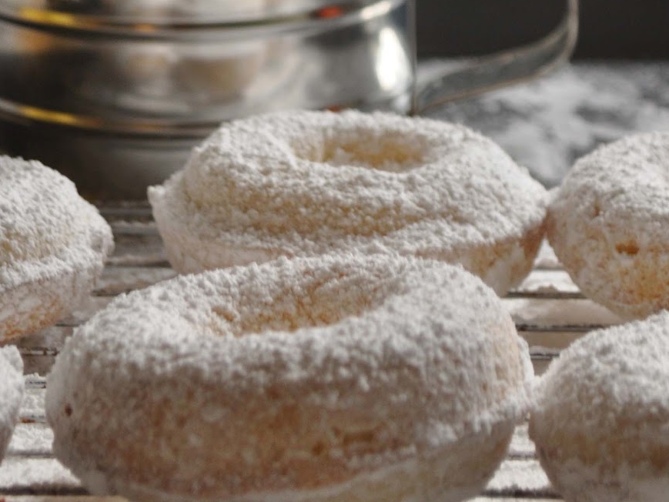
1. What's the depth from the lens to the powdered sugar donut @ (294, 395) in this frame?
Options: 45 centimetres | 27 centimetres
45 centimetres
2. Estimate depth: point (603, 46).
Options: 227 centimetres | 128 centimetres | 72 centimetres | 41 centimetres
72 centimetres
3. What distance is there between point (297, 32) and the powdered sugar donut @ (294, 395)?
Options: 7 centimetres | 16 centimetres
16 centimetres
